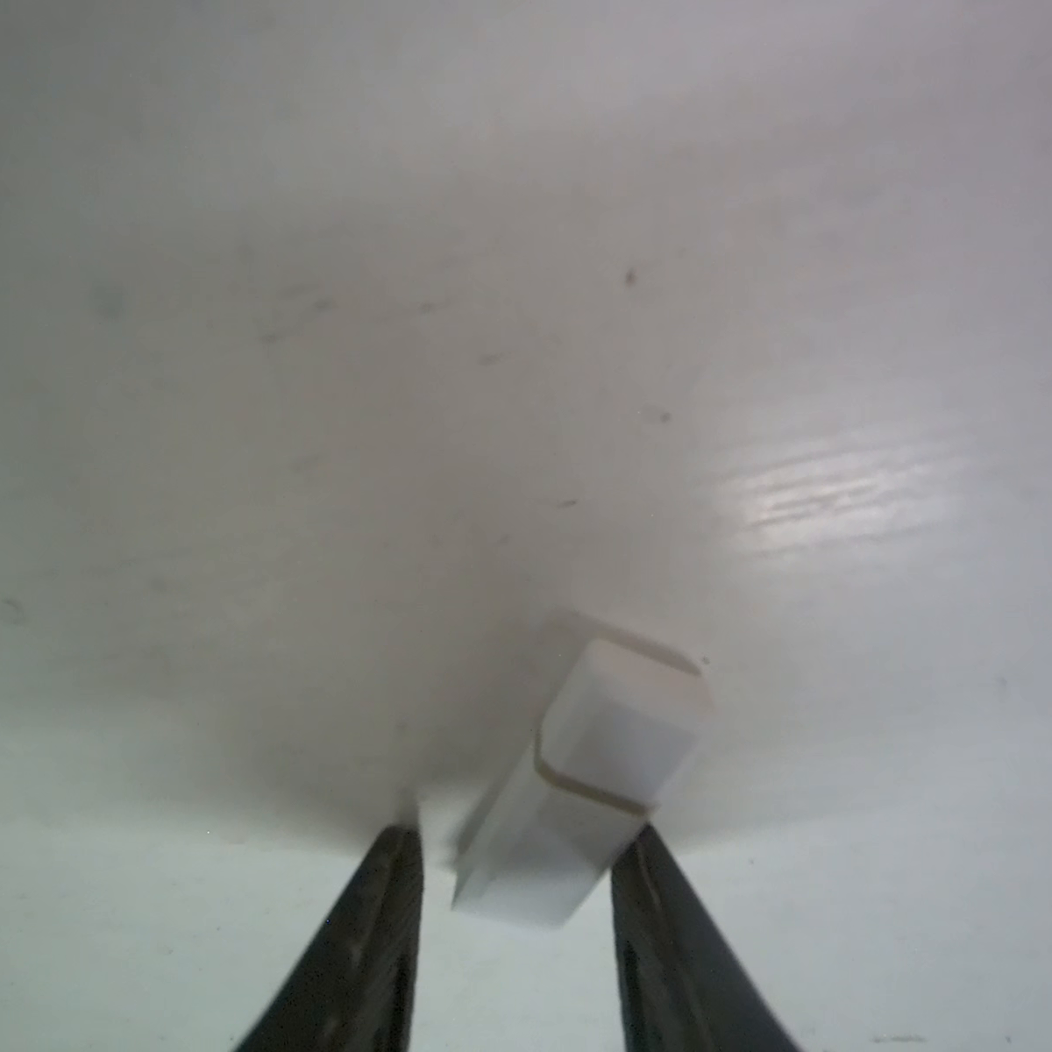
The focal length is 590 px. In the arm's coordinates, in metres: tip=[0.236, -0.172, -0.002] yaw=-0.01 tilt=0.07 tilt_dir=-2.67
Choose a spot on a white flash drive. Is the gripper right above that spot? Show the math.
White flash drive: pixel (588, 765)
Spot straight below the gripper: (524, 852)
Error right in the image ≈ 0.009 m
Error up in the image ≈ 0.028 m
Image right, in the arm's axes = (cos(yaw), sin(yaw)) = (cos(-0.01), sin(-0.01)) = (1.000, -0.010)
Image up, in the arm's axes = (-sin(yaw), cos(yaw)) = (0.010, 1.000)
Move = error right * image right + error up * image up = 0.009 * (1.000, -0.010) + 0.028 * (0.010, 1.000) = (0.009, 0.028) m
Goal = tip + move = (0.236, -0.172) + (0.009, 0.028) = (0.245, -0.144) m
Length of the move = sqrt(0.009^2 + 0.028^2) = 0.029 m
Lined up (within 0.02 m)? 0.029 >= 0.02, so no
